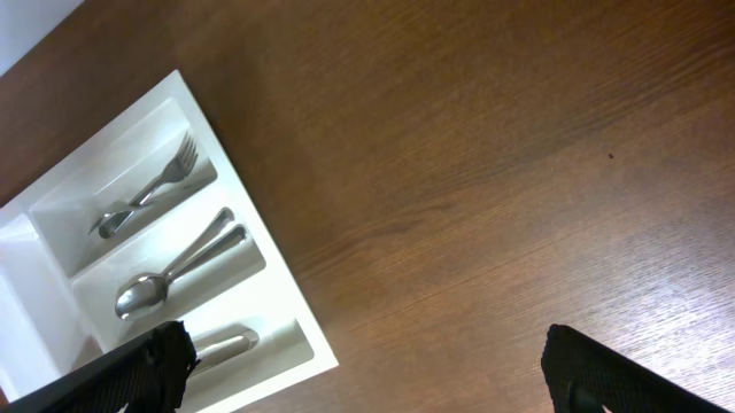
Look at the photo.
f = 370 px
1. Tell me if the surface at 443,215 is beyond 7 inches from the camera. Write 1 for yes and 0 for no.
1
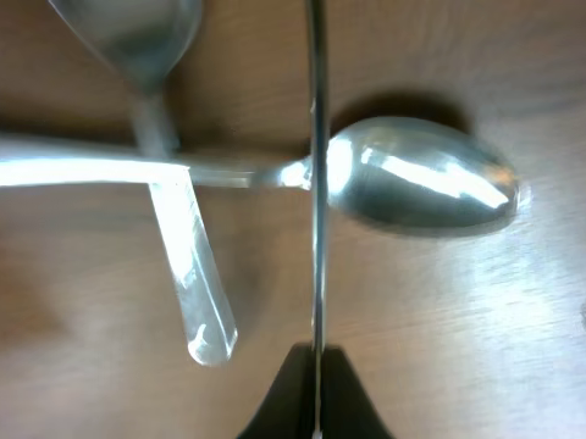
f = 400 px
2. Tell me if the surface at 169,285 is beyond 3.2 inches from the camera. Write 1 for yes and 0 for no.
1
